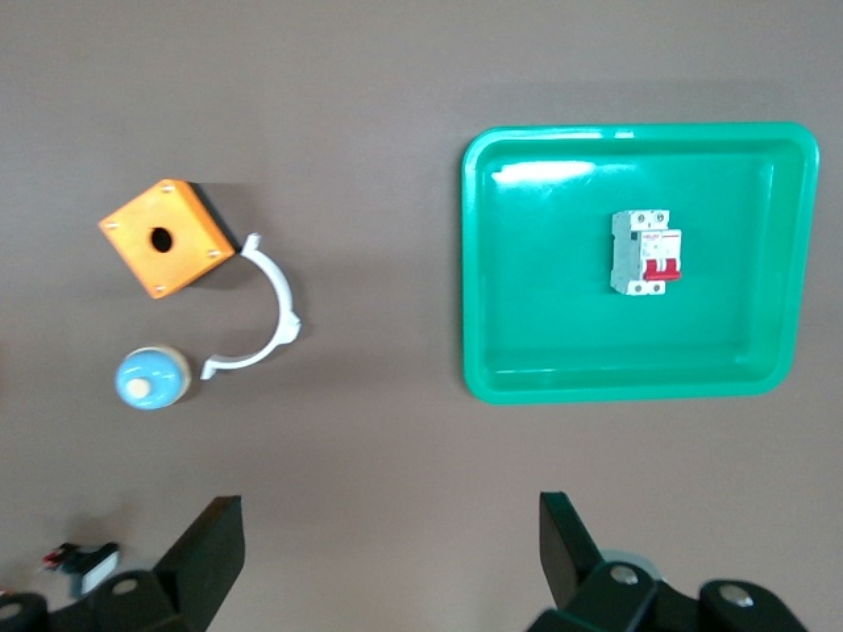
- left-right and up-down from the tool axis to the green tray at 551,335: right 144 millimeters, then up 0 millimeters
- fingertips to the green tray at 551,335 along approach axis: 361 millimeters
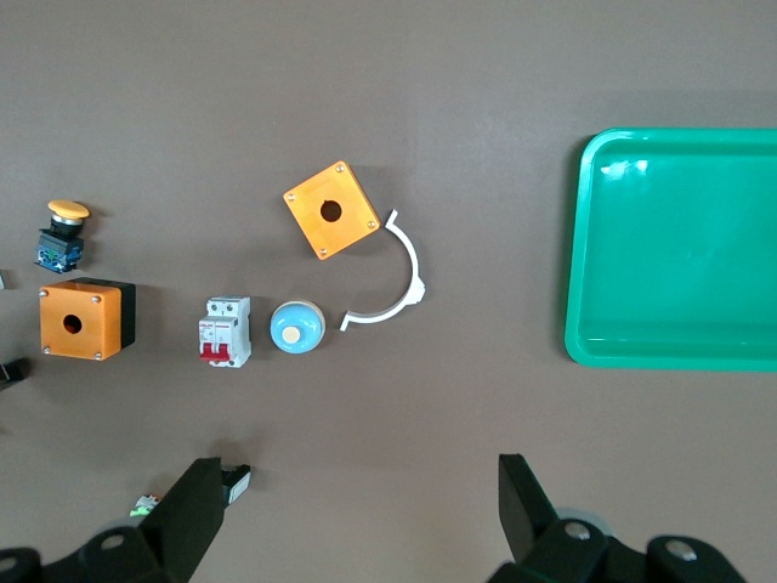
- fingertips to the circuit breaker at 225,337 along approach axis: 346 millimeters
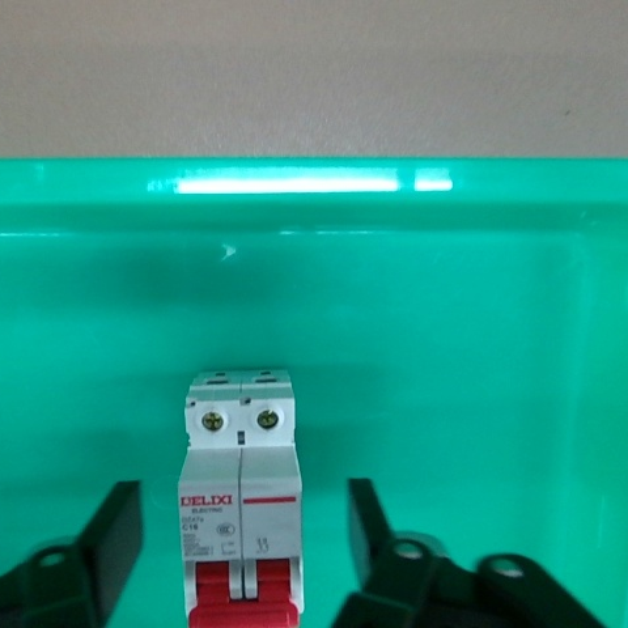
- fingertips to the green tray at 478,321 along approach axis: 45 millimeters
